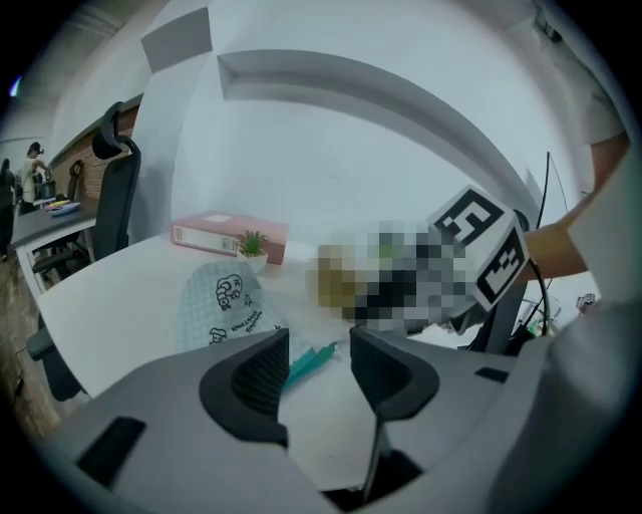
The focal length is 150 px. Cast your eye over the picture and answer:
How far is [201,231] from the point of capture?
31.7 centimetres

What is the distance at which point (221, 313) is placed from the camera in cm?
14.0

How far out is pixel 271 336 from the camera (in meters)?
0.078

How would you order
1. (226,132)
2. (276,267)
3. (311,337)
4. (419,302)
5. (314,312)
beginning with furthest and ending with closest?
1. (226,132)
2. (276,267)
3. (314,312)
4. (311,337)
5. (419,302)

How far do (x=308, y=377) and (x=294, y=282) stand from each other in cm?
20.4

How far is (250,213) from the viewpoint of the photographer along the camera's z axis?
0.634 m

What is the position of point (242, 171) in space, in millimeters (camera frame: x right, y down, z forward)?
(-340, -371, 567)

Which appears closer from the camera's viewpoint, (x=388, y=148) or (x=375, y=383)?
(x=375, y=383)

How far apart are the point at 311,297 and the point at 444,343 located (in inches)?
11.84

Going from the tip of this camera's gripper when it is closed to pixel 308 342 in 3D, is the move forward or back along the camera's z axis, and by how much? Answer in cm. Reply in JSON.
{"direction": "forward", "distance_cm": 7.9}

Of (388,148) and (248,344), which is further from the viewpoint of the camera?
(388,148)

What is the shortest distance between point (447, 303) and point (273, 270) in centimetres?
32.9

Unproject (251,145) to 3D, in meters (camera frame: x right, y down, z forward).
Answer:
(-0.295, -0.475, 0.528)

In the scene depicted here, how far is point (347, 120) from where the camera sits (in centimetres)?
50.3

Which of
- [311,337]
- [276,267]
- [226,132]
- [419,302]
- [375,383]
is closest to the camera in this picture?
[375,383]

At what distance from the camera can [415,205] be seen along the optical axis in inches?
24.97

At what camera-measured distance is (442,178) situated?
0.582m

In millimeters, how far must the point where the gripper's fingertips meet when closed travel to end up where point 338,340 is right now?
122

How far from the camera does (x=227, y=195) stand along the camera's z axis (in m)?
0.600

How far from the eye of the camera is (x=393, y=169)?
0.578 m

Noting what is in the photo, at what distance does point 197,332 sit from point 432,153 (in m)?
0.973

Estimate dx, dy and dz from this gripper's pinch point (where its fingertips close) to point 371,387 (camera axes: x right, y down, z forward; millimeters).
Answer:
(21, 20, -43)

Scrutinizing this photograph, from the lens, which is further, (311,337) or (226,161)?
(226,161)

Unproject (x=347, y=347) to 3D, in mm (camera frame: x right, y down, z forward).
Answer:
(39, 133, 197)

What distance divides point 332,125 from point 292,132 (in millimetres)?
168

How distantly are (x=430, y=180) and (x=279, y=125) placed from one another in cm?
73.0

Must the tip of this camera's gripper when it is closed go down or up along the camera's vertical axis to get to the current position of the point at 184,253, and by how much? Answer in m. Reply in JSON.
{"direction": "up", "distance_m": 0.060}
